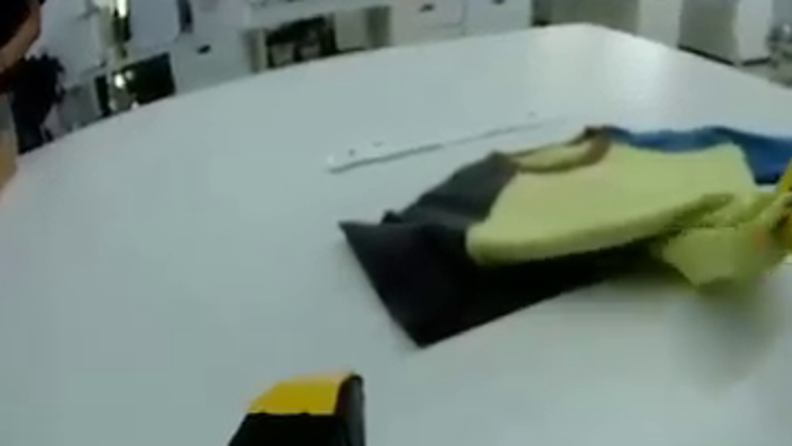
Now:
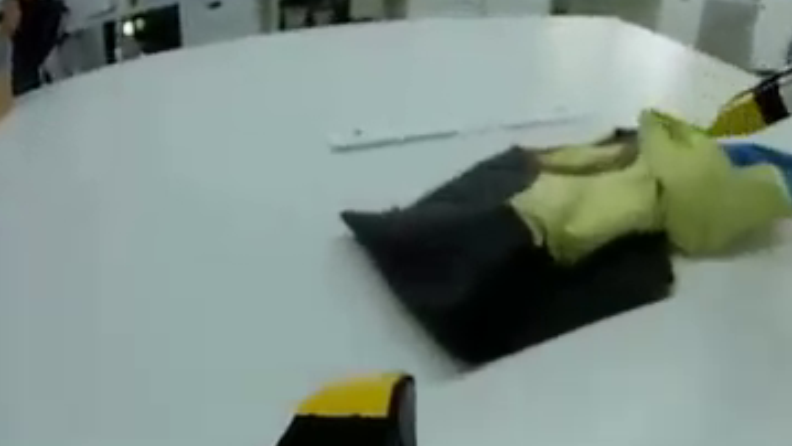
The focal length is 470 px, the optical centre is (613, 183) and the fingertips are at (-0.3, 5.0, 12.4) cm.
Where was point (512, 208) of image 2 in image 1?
[492, 208]
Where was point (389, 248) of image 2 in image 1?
[380, 252]
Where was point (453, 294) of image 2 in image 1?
[442, 290]
